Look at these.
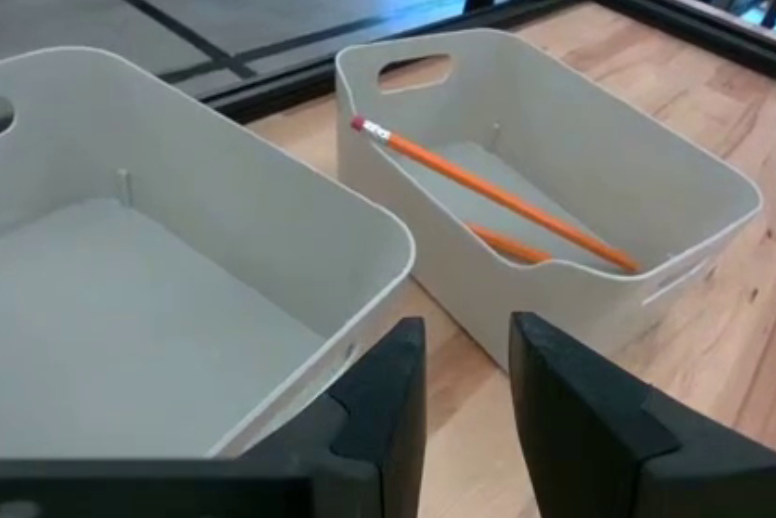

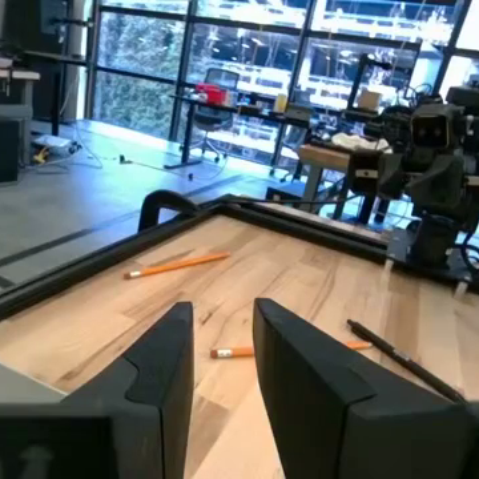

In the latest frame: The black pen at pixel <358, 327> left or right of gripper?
Right.
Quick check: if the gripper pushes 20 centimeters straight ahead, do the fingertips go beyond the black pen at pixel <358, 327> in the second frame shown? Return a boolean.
False
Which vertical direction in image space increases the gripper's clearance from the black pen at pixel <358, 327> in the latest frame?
Up.
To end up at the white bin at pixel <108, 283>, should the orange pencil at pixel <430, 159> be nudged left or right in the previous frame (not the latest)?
Left.
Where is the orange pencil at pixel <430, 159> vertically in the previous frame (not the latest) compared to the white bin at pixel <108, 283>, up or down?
Up.
